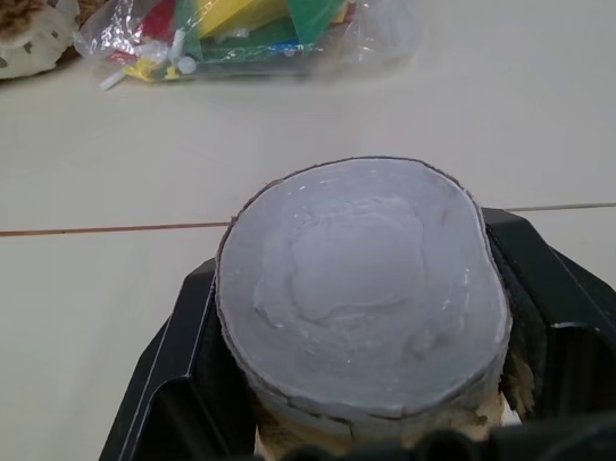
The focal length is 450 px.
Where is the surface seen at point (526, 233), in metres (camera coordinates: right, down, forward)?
(0.035, 0.000, 0.072)

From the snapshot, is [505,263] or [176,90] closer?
[505,263]

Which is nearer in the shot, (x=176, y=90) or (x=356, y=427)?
(x=356, y=427)

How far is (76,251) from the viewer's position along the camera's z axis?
0.618 feet

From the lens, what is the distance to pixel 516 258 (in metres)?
0.067

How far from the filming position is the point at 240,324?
0.065m

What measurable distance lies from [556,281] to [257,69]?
23.9cm

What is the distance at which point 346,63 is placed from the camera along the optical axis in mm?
279

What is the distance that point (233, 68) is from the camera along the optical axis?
10.49 inches

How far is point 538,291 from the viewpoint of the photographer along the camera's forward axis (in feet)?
0.203

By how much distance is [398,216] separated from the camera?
0.247 ft

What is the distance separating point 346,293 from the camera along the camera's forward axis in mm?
67

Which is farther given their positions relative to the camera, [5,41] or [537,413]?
[5,41]

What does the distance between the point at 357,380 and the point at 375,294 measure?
13mm

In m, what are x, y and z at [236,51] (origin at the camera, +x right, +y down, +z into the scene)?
(-0.042, -0.105, 0.261)

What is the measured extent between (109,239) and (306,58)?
153 mm

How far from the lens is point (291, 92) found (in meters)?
0.264

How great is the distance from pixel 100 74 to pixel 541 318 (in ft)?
0.975

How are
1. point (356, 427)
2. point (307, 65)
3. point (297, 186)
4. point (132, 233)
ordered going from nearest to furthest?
1. point (356, 427)
2. point (297, 186)
3. point (132, 233)
4. point (307, 65)

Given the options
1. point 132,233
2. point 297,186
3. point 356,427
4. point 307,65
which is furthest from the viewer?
point 307,65

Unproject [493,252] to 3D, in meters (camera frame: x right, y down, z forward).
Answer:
(0.030, 0.004, 0.072)

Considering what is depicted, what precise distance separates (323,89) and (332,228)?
20.7cm

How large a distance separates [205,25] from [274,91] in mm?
55
